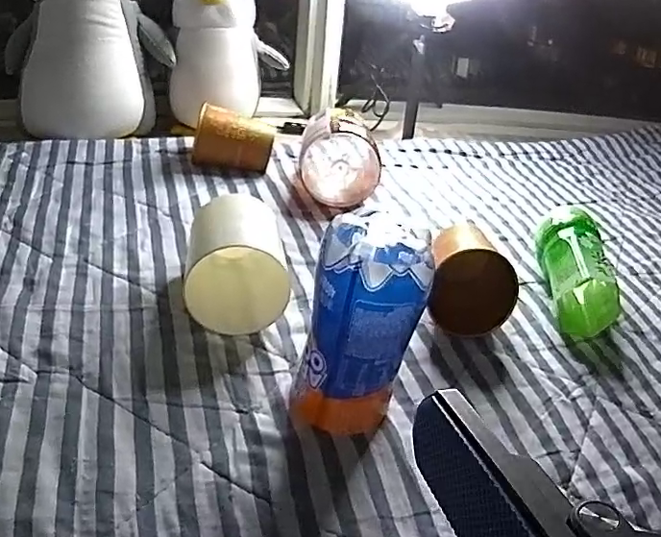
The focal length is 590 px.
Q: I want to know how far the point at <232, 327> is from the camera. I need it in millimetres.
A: 417 millimetres
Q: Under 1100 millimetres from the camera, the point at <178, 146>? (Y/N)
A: Y
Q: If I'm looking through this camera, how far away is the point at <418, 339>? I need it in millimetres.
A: 447 millimetres
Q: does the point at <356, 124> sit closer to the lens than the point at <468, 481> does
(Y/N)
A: N
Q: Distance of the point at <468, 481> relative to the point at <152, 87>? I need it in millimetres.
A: 716 millimetres
